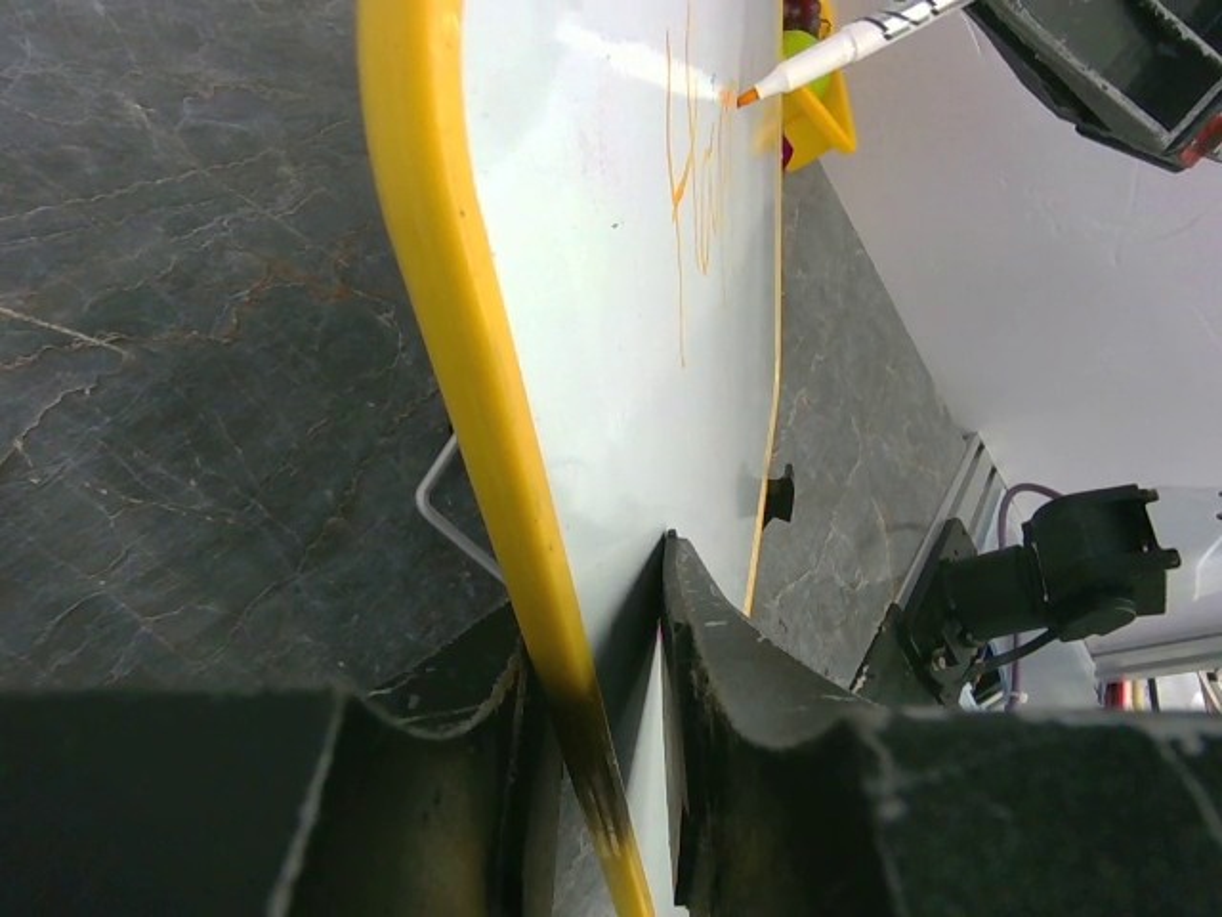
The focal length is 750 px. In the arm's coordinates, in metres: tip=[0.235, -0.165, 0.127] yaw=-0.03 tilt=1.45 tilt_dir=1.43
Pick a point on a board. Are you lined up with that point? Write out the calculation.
Board: at (579, 190)
Where the gripper would land, going straight down: (611, 558)
Error right in the image: about -0.055 m
Error up in the image: about 0.011 m
Image right, in the arm's axes = (cos(yaw), sin(yaw)) = (cos(-0.03), sin(-0.03)) = (1.000, -0.030)
Image up, in the arm's axes = (-sin(yaw), cos(yaw)) = (0.030, 1.000)
Move = error right * image right + error up * image up = -0.055 * (1.000, -0.030) + 0.011 * (0.030, 1.000) = (-0.055, 0.013) m
New position = tip + move = (0.235, -0.165) + (-0.055, 0.013) = (0.180, -0.152) m
Distance to move = sqrt((-0.055)^2 + 0.013^2) = 0.057 m
Lined up (within 0.02 m)? 0.057 >= 0.02, so no
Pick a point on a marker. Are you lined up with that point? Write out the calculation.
Marker: at (871, 33)
Where the gripper would land, going straight down: (611, 558)
Error right in the image: about 0.042 m
Error up in the image: about 0.150 m
Image right, in the arm's axes = (cos(yaw), sin(yaw)) = (cos(-0.03), sin(-0.03)) = (1.000, -0.030)
Image up, in the arm's axes = (-sin(yaw), cos(yaw)) = (0.030, 1.000)
Move = error right * image right + error up * image up = 0.042 * (1.000, -0.030) + 0.150 * (0.030, 1.000) = (0.046, 0.149) m
New position = tip + move = (0.235, -0.165) + (0.046, 0.149) = (0.281, -0.016) m
Distance to move = sqrt(0.046^2 + 0.149^2) = 0.156 m
Lined up (within 0.02 m)? 0.156 >= 0.02, so no
